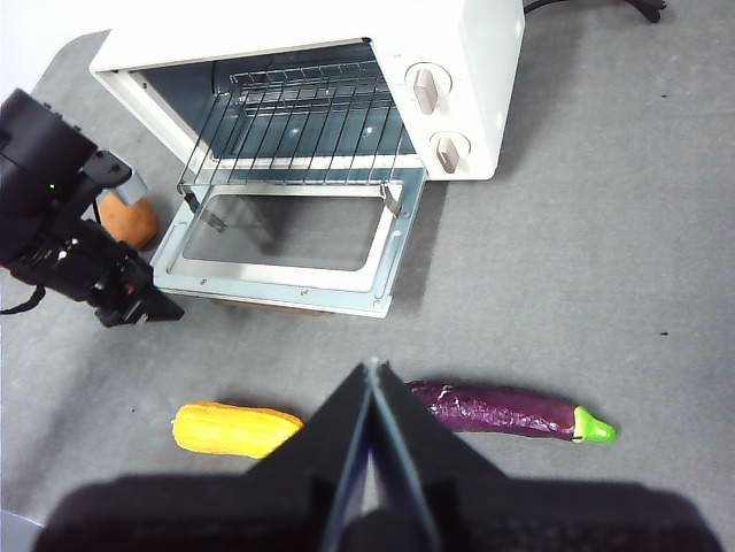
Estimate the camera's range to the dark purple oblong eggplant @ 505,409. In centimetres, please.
It's 38.4cm away.
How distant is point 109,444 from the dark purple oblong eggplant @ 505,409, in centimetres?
The distance is about 40.3cm.
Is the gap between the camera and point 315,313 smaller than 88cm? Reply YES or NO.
YES
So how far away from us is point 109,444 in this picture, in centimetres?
About 53.1cm from the camera.
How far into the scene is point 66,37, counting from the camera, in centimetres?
It's about 95.3cm away.
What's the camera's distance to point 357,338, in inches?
That's 19.4in.
